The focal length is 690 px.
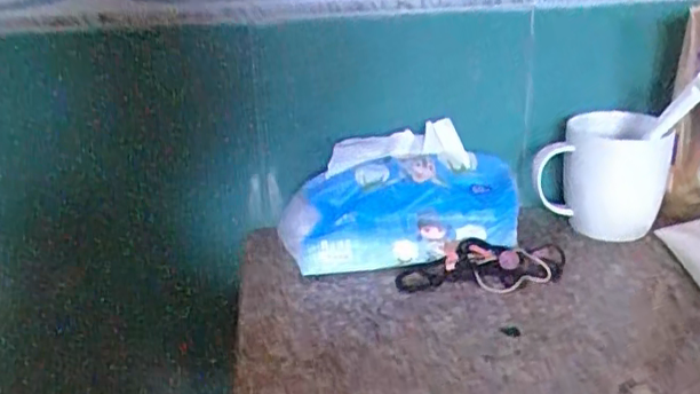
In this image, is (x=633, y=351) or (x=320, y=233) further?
(x=320, y=233)

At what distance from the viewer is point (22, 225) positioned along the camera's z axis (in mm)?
717

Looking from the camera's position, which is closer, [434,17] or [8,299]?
[434,17]

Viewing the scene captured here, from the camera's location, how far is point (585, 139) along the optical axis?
0.587m

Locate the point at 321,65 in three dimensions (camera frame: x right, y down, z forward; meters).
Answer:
(-0.026, -0.121, 0.641)

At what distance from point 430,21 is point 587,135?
0.545ft

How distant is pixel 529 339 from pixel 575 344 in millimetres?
31

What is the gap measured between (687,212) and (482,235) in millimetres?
202

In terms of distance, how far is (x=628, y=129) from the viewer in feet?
1.986

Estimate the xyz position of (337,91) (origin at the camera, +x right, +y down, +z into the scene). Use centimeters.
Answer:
(-1.2, -10.3, 67.3)

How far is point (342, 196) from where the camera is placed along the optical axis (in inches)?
22.16

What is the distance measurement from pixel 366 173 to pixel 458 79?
253 mm

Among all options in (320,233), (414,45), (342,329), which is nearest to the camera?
(342,329)

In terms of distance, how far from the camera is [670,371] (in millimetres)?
439

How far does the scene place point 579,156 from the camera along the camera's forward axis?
1.936 ft

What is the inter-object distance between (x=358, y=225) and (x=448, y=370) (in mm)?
158

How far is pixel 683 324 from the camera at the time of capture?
499 millimetres

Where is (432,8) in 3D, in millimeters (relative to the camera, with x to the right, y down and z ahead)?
(71, -161, 592)

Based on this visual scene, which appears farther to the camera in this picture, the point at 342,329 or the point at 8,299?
the point at 8,299

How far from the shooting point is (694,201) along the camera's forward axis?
2.023ft

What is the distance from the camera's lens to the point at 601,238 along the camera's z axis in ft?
2.028

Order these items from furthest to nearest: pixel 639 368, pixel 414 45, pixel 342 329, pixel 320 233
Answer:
pixel 414 45, pixel 320 233, pixel 342 329, pixel 639 368

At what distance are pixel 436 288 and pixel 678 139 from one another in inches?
9.32
